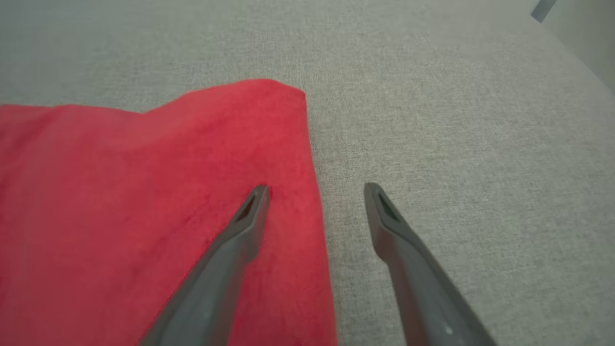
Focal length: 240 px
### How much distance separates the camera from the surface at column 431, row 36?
8.0 inches

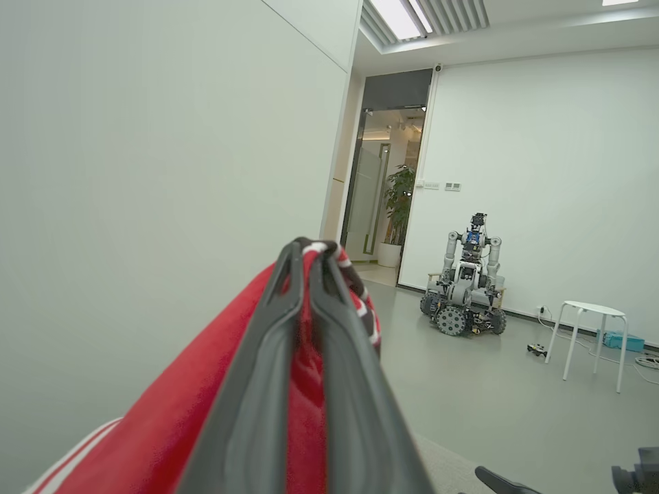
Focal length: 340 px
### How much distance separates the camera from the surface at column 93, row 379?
24.2 inches

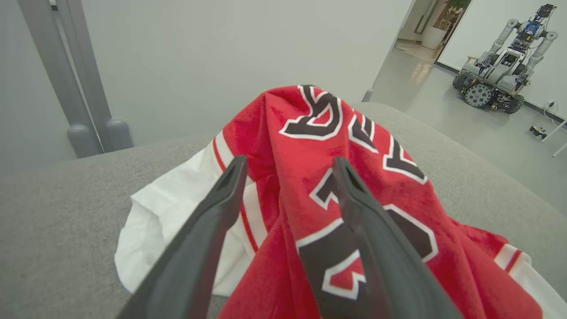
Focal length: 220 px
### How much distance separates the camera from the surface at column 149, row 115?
19.1 inches

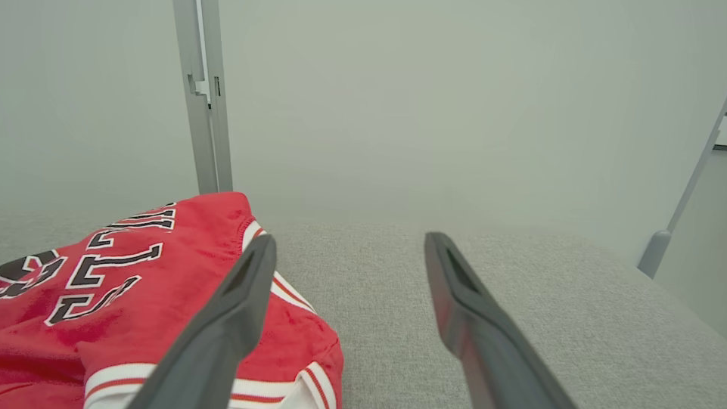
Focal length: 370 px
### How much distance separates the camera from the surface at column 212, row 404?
2.5 inches

